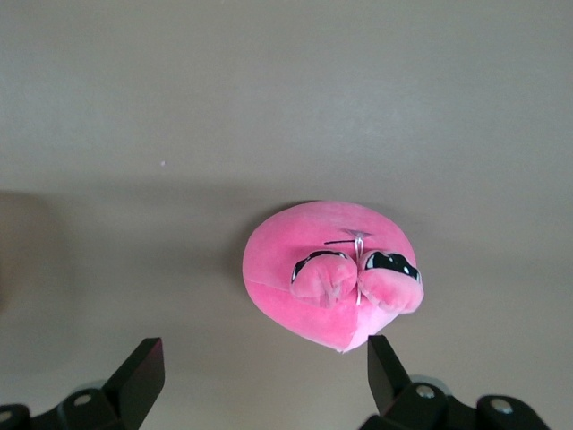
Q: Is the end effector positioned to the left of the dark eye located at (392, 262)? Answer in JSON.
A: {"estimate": true}
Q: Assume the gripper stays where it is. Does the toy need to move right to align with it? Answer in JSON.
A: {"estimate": false}
